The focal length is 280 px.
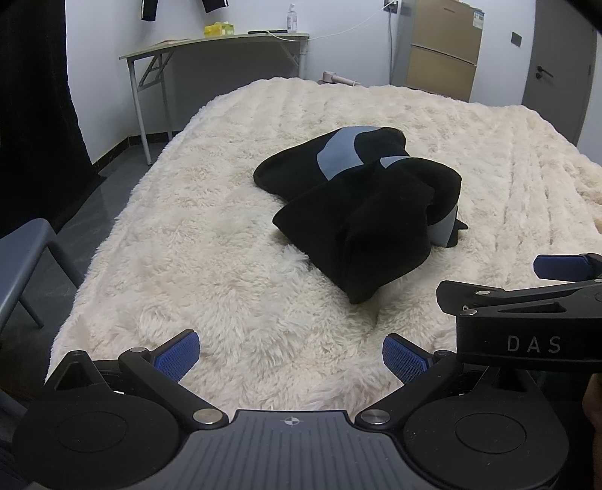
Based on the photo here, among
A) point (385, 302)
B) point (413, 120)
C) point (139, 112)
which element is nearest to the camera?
point (385, 302)

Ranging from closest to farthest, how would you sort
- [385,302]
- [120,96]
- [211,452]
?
[211,452] → [385,302] → [120,96]

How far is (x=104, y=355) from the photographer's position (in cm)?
17.2

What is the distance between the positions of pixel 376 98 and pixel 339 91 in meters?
0.145

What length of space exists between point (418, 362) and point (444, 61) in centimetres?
150.5

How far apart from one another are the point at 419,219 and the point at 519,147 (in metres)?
0.610

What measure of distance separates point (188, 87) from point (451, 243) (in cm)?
187.0

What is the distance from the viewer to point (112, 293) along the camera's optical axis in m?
0.221

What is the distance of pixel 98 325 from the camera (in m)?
0.193

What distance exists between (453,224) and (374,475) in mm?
279

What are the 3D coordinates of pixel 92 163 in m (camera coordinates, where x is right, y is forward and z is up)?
(-1.305, 1.438, 0.701)

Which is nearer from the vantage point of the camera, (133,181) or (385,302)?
(385,302)

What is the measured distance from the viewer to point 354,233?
21.3 cm

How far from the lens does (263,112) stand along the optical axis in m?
0.539

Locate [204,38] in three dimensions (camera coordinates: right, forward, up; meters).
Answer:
(-0.413, 0.970, 1.106)

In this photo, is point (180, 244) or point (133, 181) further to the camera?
point (133, 181)

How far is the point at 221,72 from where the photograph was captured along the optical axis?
1.407 metres

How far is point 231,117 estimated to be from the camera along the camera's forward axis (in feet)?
1.639

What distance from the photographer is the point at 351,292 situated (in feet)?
0.734

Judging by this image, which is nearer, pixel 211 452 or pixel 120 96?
pixel 211 452

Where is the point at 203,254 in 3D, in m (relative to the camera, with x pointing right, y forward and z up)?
(-0.082, 0.259, 0.015)

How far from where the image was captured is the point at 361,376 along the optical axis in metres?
0.185

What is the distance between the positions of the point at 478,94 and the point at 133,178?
2248 mm
